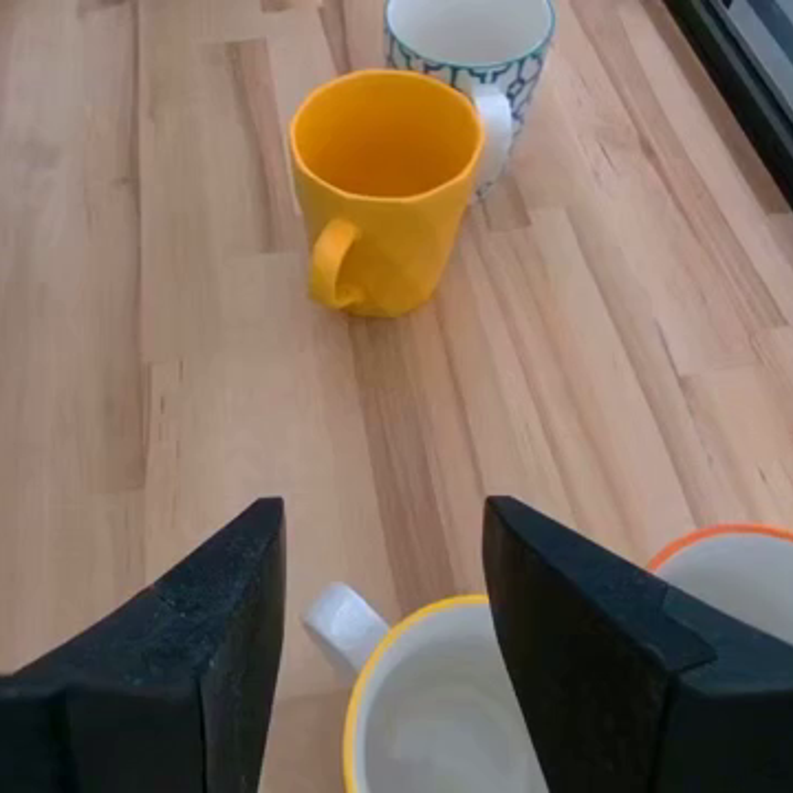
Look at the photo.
- the yellow-rimmed white mug at (435, 739) relative to gripper: 1.0in to the right, 5.8in down, 3.9in forward.
- forward gap from the jaw tips along the gripper's axis to the patterned white mug at (474, 42): 11.8in.
- the patterned white mug at (474, 42) left/right from fingers: 2.4in to the right.
- claw tip to the orange-rimmed white mug at (758, 571) distance: 6.9in.
- vertical error from the gripper axis to the patterned white mug at (474, 42), wrist view: 3.9in up.
